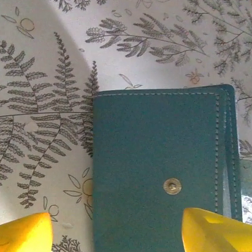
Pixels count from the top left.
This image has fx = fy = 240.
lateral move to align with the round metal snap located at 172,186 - Right by 3 cm
